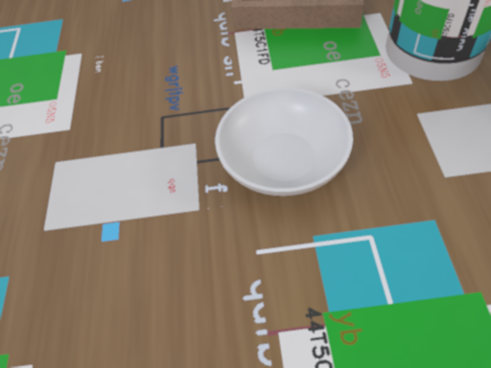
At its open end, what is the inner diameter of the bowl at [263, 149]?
7.6 centimeters
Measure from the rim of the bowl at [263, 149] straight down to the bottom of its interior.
2.0 centimeters
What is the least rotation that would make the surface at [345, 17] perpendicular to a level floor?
0 deg
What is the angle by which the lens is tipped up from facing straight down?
35 deg
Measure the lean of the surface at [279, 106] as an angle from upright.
44 deg
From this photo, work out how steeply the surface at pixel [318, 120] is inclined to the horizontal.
41 deg
